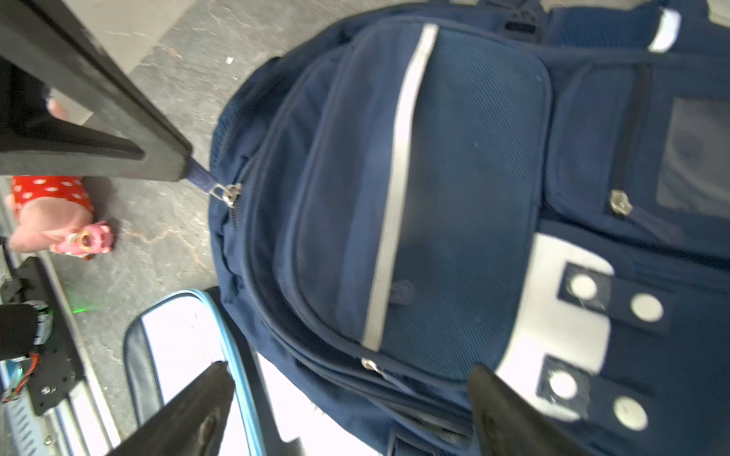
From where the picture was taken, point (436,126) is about 7 inches away.
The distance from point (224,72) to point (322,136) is 12 inches.
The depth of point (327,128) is 6 inches.
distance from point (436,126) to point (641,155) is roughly 5 inches
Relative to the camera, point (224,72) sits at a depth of 14 inches.
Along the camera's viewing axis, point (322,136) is 6 inches out.
